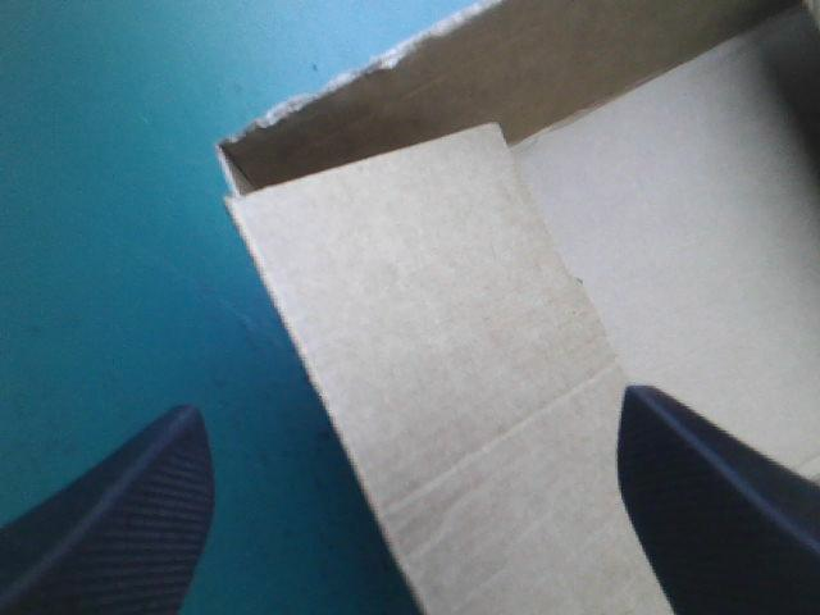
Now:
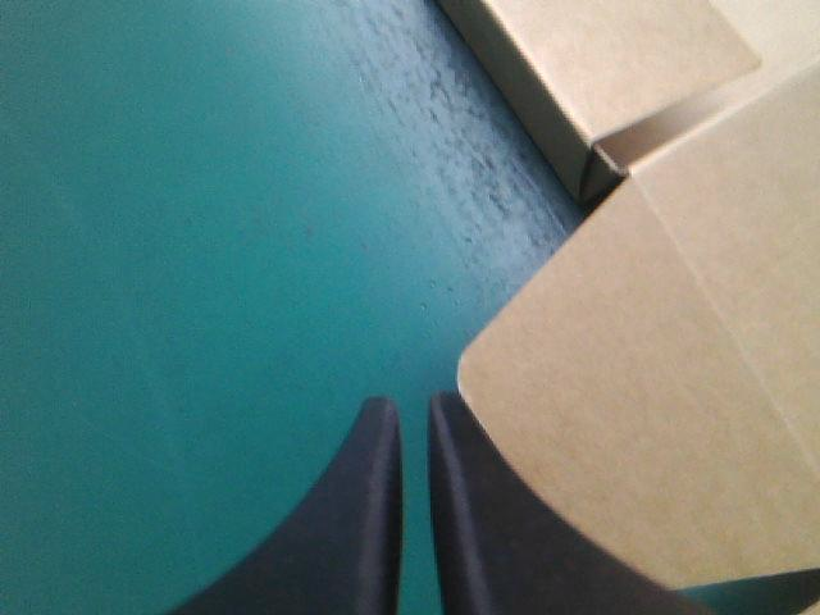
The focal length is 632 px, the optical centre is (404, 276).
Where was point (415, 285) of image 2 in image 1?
out of view
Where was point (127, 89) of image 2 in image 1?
out of view
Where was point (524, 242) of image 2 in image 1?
out of view
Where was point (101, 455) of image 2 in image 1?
out of view
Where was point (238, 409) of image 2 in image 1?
out of view
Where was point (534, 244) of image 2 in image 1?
out of view
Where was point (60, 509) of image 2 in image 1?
out of view
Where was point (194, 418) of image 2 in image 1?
out of view
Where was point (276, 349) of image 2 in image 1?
out of view
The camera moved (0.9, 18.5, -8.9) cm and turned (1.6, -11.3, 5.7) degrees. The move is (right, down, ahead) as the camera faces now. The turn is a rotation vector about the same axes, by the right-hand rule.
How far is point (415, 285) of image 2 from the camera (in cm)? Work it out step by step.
In image 1: out of view, so can't triangulate
Estimated depth: about 34.2 cm
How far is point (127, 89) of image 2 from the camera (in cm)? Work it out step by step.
In image 1: out of view, so can't triangulate
Estimated depth: about 40.7 cm
